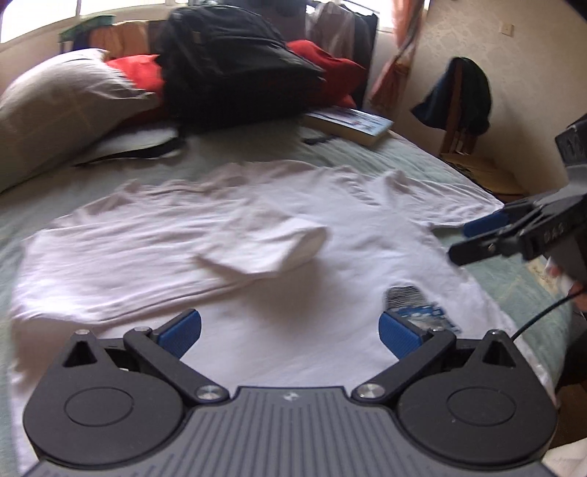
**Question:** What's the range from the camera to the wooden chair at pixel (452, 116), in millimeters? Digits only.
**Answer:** 965

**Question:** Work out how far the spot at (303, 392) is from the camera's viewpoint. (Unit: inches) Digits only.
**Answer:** 2.4

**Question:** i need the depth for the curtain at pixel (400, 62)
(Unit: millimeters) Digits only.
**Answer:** 1507

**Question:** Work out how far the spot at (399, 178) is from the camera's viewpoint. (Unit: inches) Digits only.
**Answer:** 16.4

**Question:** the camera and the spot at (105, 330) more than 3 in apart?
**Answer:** yes

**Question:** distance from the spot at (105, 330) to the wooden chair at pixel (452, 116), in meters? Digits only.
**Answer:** 1.345

